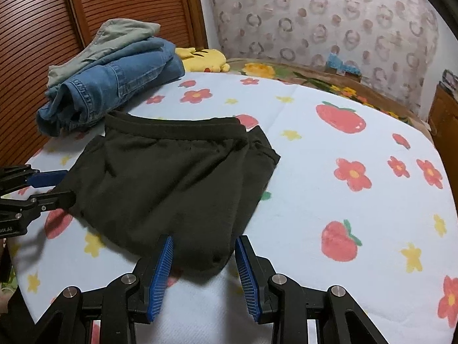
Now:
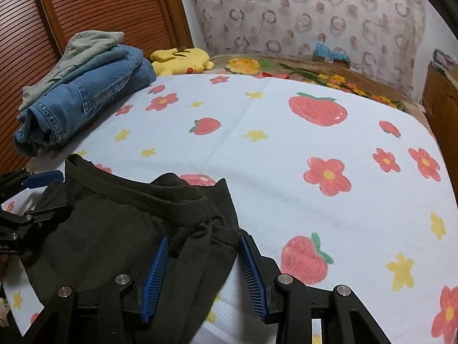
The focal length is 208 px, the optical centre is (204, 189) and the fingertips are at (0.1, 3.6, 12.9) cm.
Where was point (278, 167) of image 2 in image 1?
[312, 163]
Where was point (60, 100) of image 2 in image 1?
[96, 80]
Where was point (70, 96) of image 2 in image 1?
[107, 78]
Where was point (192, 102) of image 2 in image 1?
[227, 99]
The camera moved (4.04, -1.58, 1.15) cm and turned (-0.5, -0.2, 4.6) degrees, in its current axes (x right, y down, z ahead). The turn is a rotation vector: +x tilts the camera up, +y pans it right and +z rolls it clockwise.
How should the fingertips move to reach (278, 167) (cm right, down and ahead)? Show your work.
In image 1: (312, 163)
Lens distortion: too large to triangulate
Depth by eye: about 16.9 cm
Right of the camera: about 6.3 cm
Down from the camera: about -1.9 cm
From the fingertips = (right, down, depth) - fingertips = (6.3, -1.9, 16.9) - (0.1, 3.6, 12.9) = (6.2, -5.5, 4.0) cm
Would the fingertips close on that exact spot? no
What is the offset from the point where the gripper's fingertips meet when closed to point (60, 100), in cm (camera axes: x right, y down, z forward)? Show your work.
In image 1: (96, 80)
Lens distortion: too large to triangulate
Depth by eye: about 21.1 cm
Right of the camera: about -19.5 cm
Down from the camera: about -12.1 cm
From the fingertips = (right, down, depth) - fingertips = (-19.5, -12.1, 21.1) - (0.1, 3.6, 12.9) = (-19.6, -15.7, 8.2) cm
Would the fingertips close on that exact spot? no
